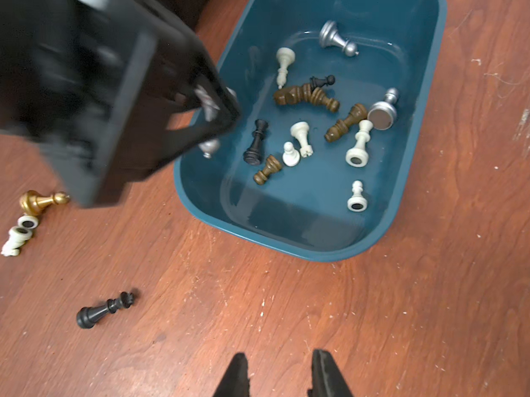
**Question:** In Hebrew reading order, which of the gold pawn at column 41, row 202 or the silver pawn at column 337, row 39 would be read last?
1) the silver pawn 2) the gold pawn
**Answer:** 2) the gold pawn

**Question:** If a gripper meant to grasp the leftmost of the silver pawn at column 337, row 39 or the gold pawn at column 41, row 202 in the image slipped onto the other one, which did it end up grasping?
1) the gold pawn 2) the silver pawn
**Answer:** 2) the silver pawn

